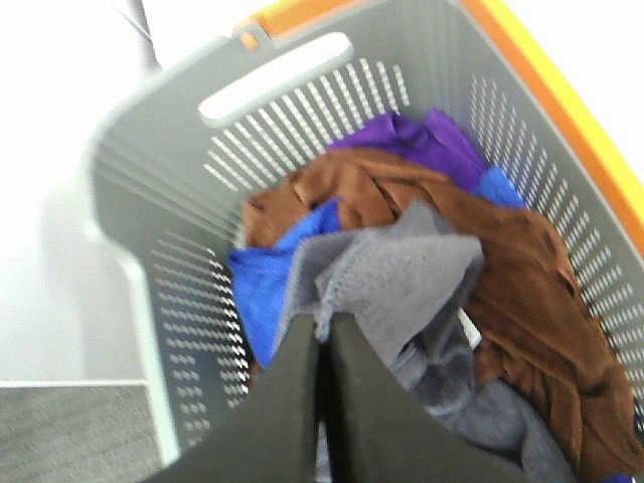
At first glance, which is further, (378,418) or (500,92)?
(500,92)

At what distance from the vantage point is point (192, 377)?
0.323 meters

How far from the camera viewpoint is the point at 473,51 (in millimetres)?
298

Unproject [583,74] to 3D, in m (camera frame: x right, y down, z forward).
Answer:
(0.225, -0.124, 0.429)

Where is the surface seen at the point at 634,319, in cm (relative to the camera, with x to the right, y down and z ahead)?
(16.4, 5.2, 26.1)

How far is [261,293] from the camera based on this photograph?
0.371 m

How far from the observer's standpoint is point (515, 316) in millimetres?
317

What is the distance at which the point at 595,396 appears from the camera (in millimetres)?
302

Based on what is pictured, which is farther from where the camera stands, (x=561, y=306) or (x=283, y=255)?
(x=283, y=255)

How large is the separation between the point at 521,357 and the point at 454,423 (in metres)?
0.060

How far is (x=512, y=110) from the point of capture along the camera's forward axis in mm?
288

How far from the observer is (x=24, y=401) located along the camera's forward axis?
1355 mm

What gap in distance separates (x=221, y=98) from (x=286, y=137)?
0.242 ft

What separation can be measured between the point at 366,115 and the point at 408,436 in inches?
13.98

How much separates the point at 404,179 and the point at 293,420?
313 millimetres

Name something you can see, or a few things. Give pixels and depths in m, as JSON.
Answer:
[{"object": "blue cloth", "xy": [267, 282], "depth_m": 0.372}, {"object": "brown cloth", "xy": [523, 261], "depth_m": 0.323}, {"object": "perforated grey basket", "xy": [152, 201], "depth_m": 0.361}, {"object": "purple cloth", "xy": [413, 136], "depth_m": 0.420}]

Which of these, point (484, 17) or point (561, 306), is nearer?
point (484, 17)

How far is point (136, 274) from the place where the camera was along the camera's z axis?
31.2cm
